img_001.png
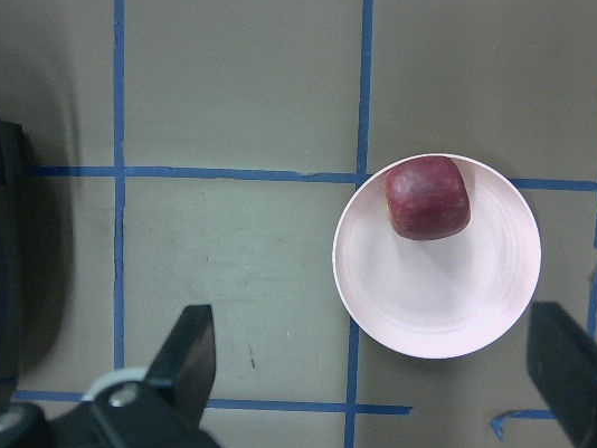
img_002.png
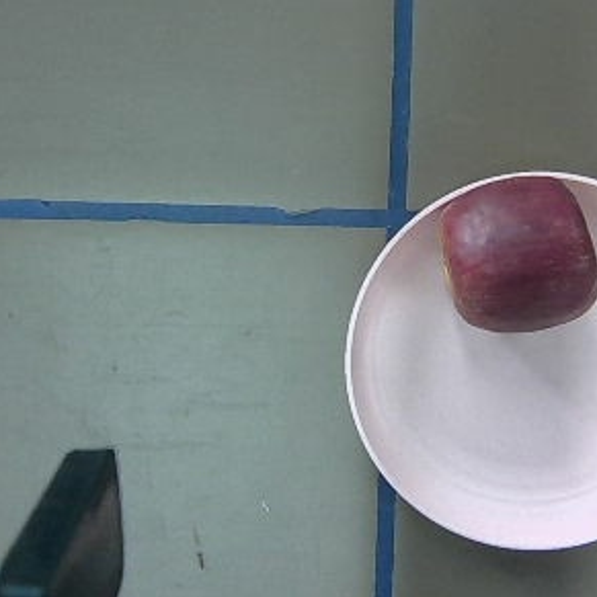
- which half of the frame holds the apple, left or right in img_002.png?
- right
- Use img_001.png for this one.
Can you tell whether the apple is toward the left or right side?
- right
